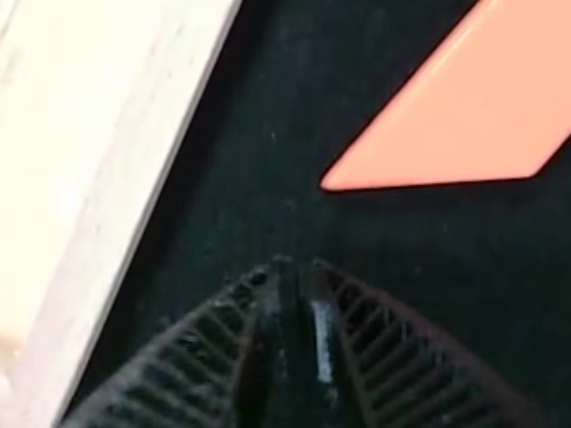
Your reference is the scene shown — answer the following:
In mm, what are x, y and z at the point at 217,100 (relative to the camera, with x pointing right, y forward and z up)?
(-12, 130, 19)

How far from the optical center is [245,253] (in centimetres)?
13.4

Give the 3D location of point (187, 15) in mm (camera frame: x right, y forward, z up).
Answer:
(-16, 128, 33)

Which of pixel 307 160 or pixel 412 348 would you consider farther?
pixel 307 160

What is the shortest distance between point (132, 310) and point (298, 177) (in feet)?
0.121

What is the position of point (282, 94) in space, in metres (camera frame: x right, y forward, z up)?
(-0.001, 0.130, 0.021)

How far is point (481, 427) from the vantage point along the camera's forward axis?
3.66 inches

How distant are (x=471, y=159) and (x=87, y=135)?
0.065 m

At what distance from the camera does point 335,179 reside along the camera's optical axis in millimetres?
128

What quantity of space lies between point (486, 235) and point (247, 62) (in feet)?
0.171

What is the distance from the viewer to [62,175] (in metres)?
0.132

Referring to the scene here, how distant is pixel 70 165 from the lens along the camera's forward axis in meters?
0.132

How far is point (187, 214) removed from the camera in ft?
0.436

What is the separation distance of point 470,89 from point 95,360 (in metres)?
0.080

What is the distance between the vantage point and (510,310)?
5.31 inches

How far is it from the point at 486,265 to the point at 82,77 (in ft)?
0.253

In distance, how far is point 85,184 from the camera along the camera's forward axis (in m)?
0.132

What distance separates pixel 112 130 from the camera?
0.131 metres
